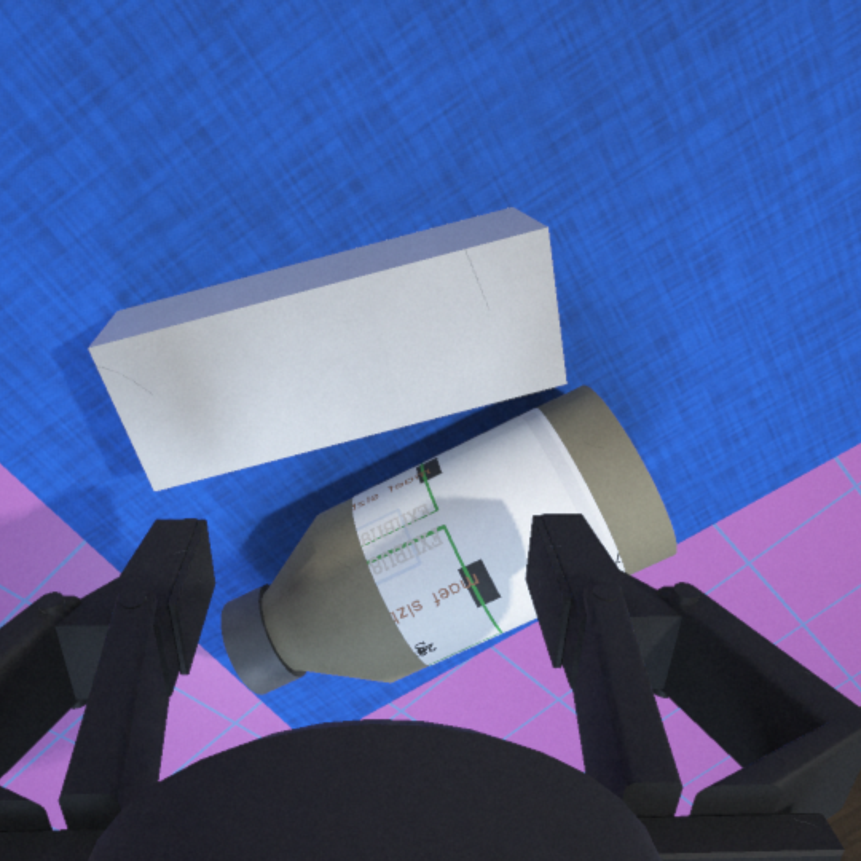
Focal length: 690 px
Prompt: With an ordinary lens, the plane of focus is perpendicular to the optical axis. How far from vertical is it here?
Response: Around 61°

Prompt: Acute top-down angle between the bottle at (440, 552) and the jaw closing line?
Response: Around 26°

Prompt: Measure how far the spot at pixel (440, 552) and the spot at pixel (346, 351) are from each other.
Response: Around 5.7 centimetres

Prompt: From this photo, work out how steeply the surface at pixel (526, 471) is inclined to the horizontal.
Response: Around 60°

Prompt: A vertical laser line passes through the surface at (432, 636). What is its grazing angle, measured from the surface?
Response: Around 85°

